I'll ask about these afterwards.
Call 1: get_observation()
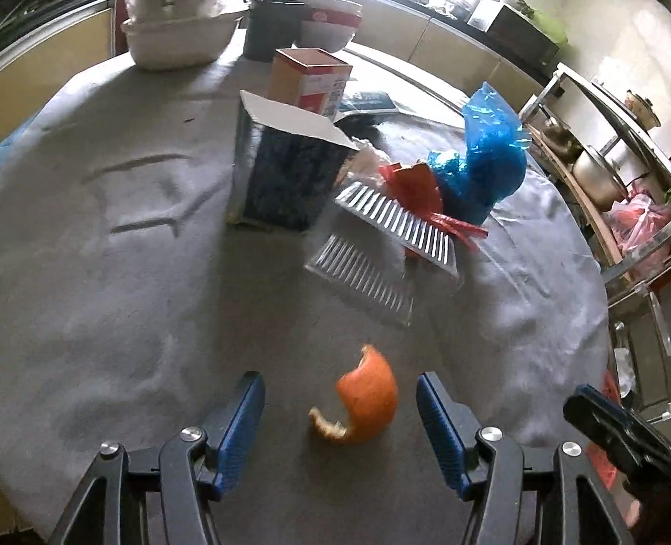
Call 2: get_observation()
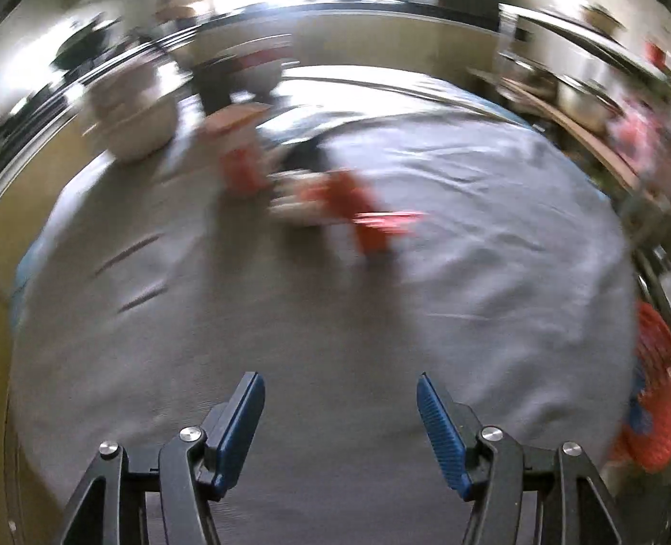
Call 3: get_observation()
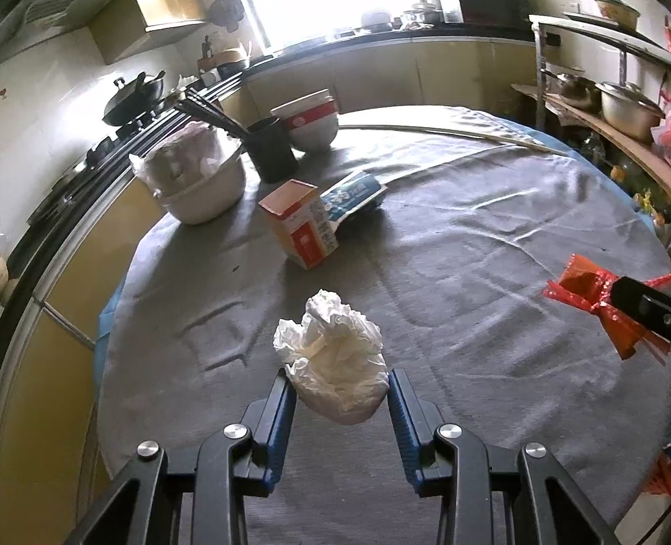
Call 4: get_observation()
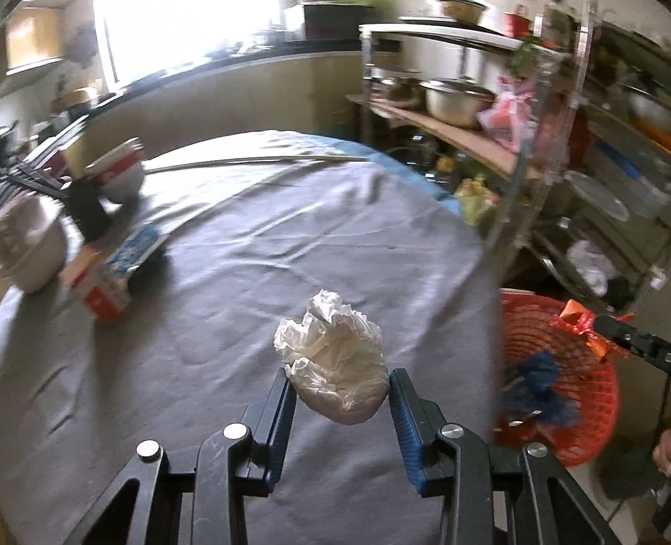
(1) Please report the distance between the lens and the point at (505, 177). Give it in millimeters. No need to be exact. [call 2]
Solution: roughly 297 millimeters
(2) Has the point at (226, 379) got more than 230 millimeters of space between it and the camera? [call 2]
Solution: no
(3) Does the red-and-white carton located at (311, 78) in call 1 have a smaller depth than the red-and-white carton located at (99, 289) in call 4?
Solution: yes
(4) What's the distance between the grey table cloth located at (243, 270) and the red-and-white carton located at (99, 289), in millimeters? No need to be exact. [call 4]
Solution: roughly 171 millimeters
